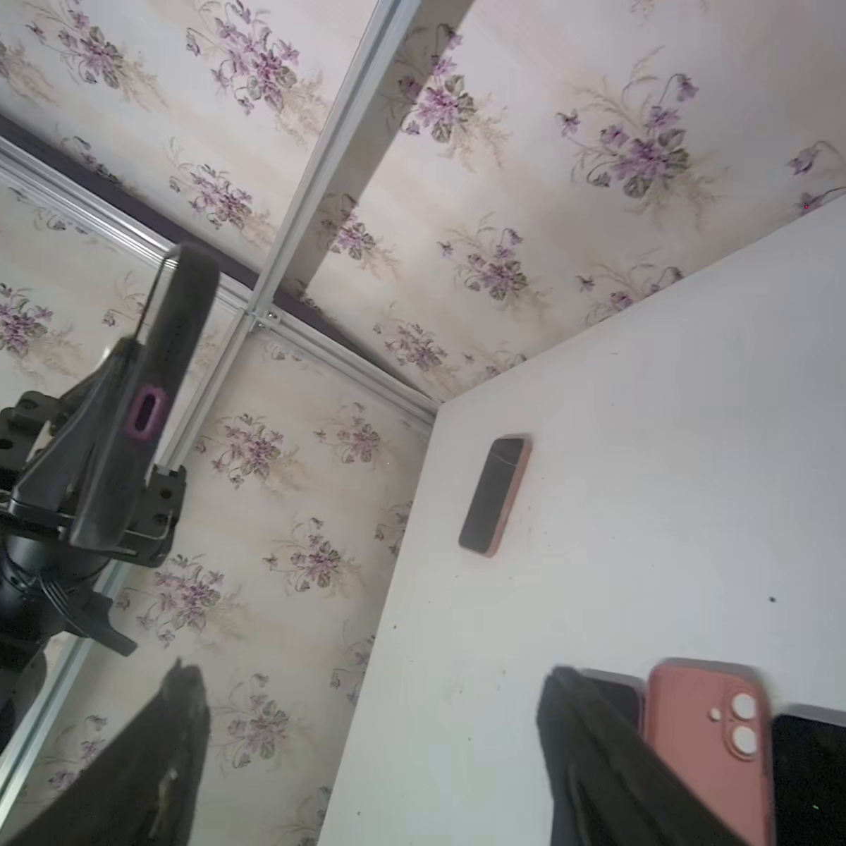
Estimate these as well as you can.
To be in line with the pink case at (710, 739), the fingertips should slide 8.7in to the right.
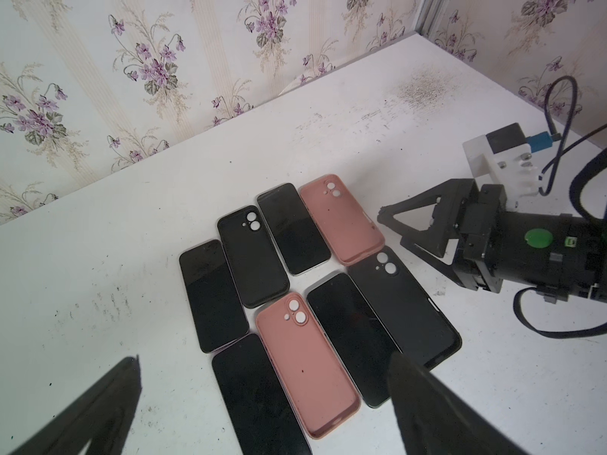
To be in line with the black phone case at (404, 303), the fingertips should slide 7.6in to the right.
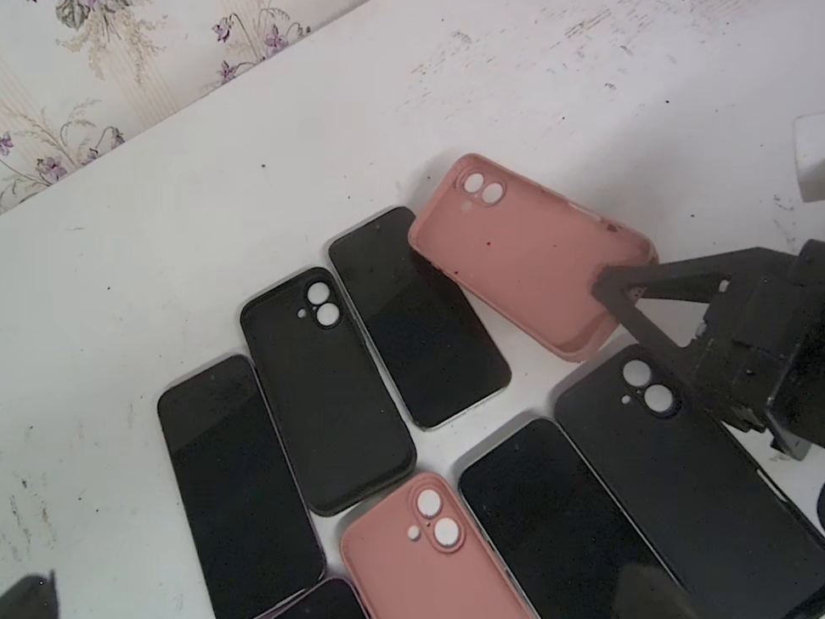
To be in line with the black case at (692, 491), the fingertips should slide 7.9in to the right.
